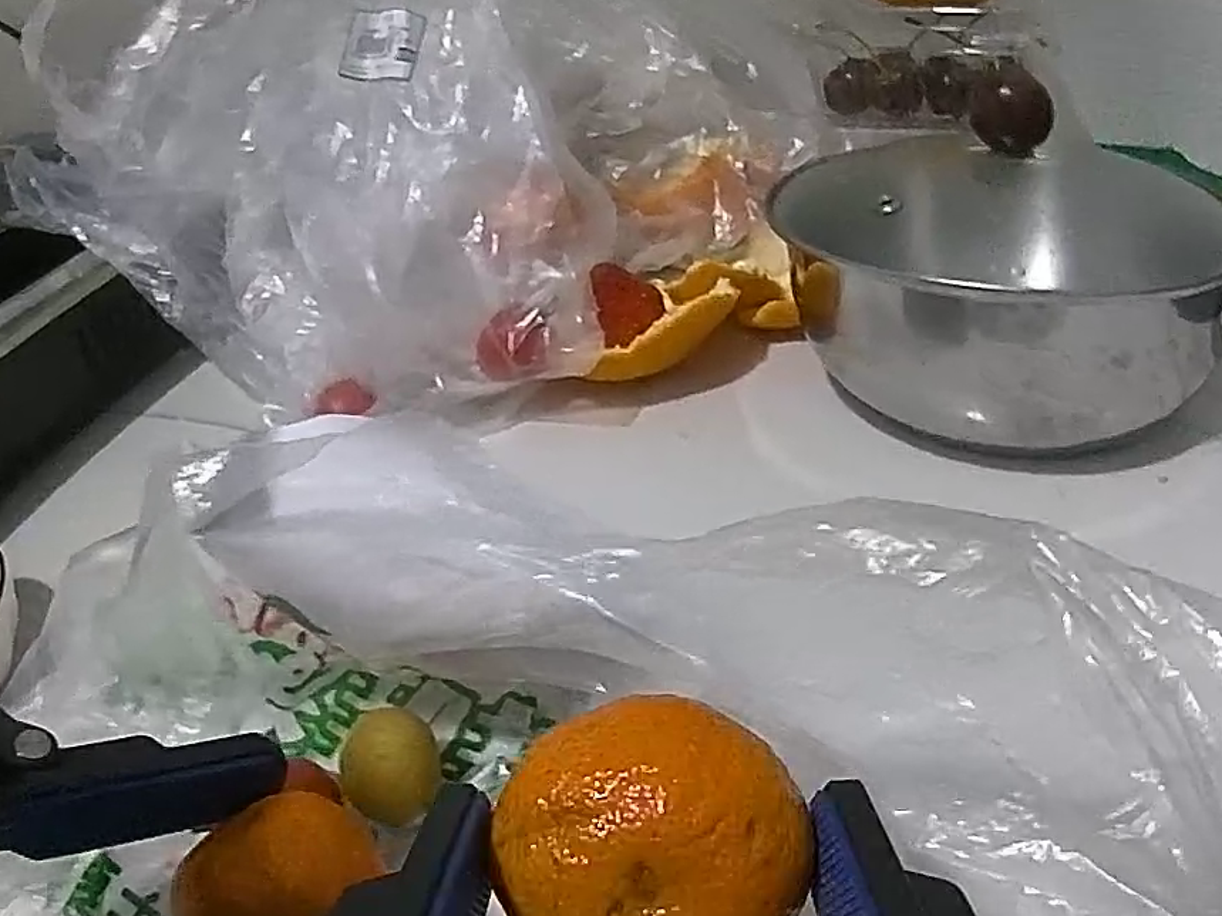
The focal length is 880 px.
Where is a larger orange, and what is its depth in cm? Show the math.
Pixel: (649, 825)
Opposite edges: (509, 914), (795, 787)
Span in the image = √((795 − 509)² + (914 − 787)²) = 313 px
True span ≈ 4.0 cm
Distance = focal length × true span ÷ span in the image = 880 × 4.0 ÷ 313 = 11.2 cm
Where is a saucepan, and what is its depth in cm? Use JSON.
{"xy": [1036, 306], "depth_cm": 20.9}
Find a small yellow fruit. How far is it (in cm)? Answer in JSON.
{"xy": [389, 761], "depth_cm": 18.0}
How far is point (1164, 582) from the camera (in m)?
0.182
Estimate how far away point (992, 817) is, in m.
0.158
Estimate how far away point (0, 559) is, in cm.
26.0
